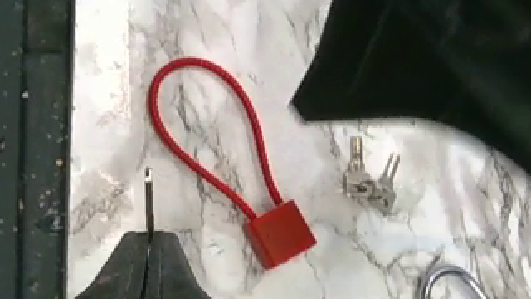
the small red block - width:
1.4 inches
distance from the key at <382, 198> to the small red block at <279, 236>:
3.5 inches
measured depth of the small red block:
15.1 inches
